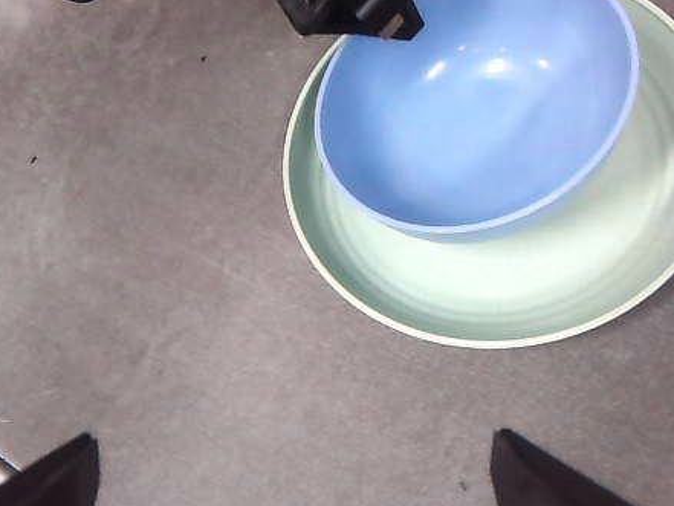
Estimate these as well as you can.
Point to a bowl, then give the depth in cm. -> (482, 92), 36.7 cm
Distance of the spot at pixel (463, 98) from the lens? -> 36.6 cm
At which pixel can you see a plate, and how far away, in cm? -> (651, 230), 32.4 cm
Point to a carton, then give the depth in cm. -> I can't spot any carton.
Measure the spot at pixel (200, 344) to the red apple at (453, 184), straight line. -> This image doesn't seem to have a red apple in it.
